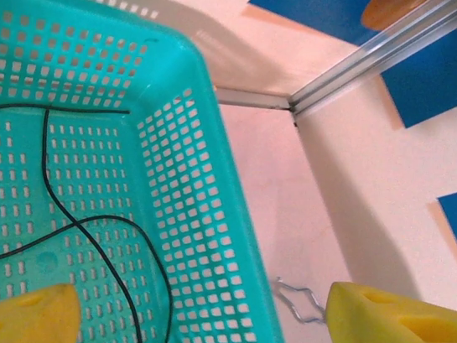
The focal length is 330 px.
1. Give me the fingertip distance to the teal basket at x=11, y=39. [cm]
24.1 cm.
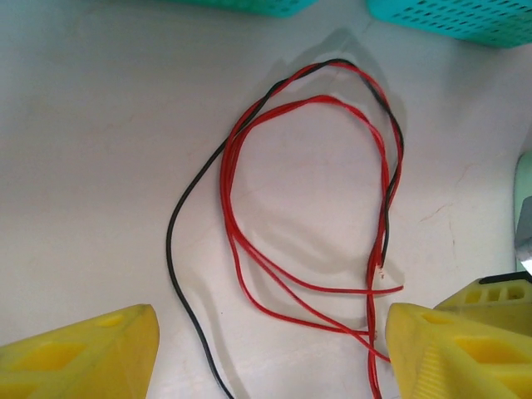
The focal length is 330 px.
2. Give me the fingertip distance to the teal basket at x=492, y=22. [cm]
32.2 cm.
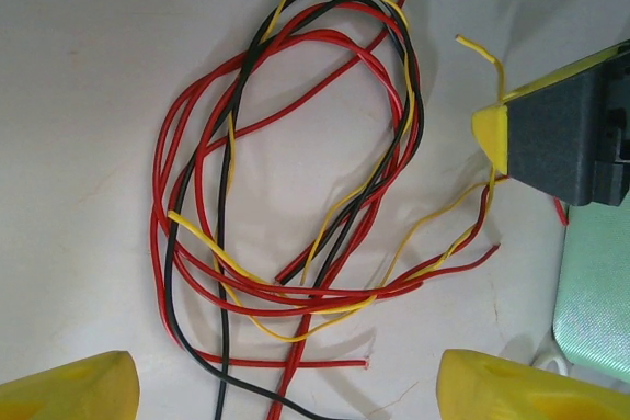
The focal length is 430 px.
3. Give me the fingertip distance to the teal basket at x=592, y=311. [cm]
29.7 cm.
